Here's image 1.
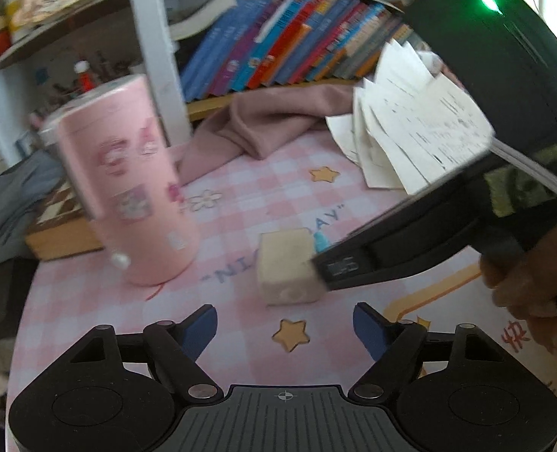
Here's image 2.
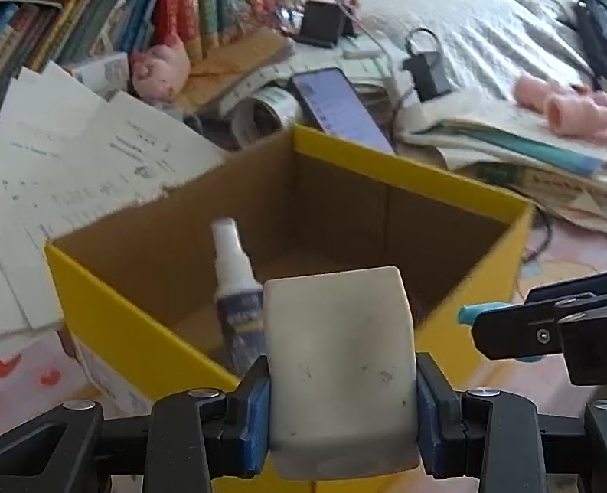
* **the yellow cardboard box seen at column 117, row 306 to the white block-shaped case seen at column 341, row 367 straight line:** 189 mm
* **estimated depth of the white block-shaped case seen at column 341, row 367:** 129 mm
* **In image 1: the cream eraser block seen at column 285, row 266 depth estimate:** 200 mm
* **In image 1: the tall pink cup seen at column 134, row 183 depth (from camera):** 172 mm
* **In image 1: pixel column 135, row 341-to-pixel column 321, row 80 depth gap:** 438 mm
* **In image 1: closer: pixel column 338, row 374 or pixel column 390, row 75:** pixel column 338, row 374
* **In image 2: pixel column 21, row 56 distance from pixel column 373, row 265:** 542 mm
